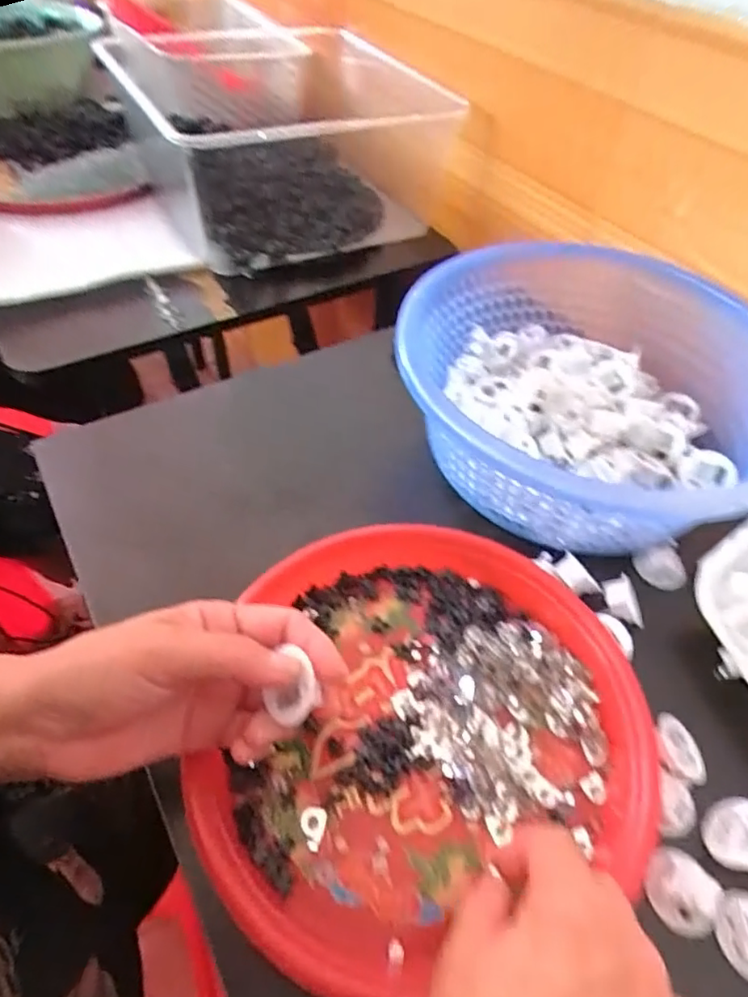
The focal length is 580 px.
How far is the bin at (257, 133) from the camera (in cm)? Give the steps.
Endpoints: (122, 104), (468, 107)
Real size ~ 38.9 cm
Apparent size = sqrt((468 - 122)**2 + (107 - 104)**2) = 346 px
Distance = focal length * real size / apparent size = 580 * 38.9 / 346 = 65.2 cm
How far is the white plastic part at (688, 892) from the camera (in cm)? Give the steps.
Endpoints: (681, 850), (682, 936)
Real size ~ 4.2 cm
Apparent size = sqrt((682 - 681)**2 + (936 - 850)**2) = 86 px
Distance = focal length * real size / apparent size = 580 * 4.2 / 86 = 28.3 cm
